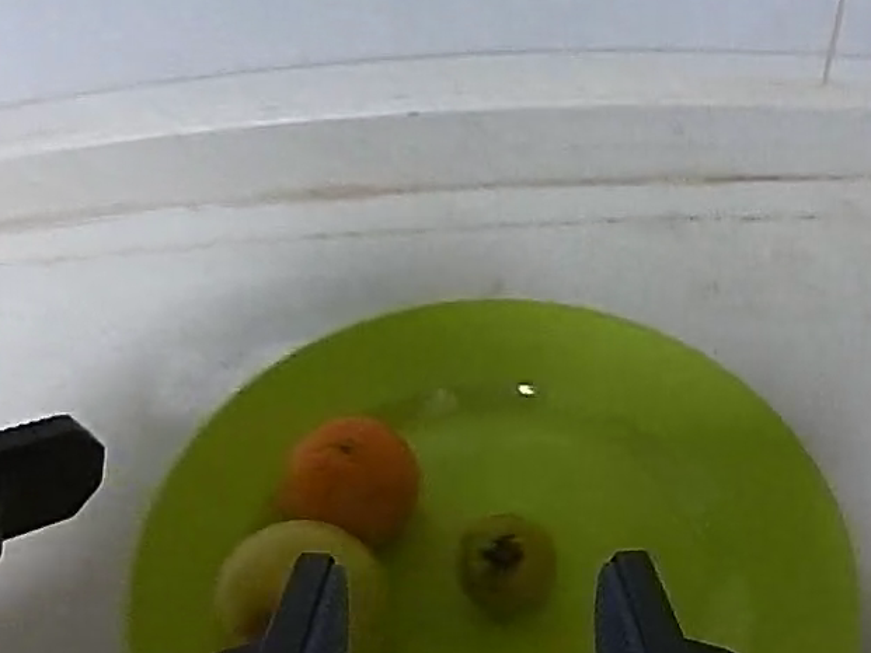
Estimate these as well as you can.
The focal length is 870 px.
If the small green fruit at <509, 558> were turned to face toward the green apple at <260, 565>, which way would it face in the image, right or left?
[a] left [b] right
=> a
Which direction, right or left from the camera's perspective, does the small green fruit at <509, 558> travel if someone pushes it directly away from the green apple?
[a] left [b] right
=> b
